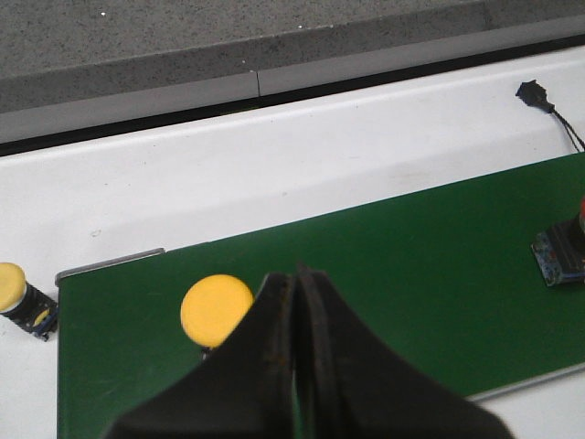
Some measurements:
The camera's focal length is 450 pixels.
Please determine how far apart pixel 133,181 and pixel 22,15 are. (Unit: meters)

0.191m

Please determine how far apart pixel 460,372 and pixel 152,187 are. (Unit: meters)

0.313m

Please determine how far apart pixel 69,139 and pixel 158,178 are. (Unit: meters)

0.116m

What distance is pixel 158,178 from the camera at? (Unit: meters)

0.446m

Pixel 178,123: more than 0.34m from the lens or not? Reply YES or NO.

YES

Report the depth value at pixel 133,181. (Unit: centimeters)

44.5cm

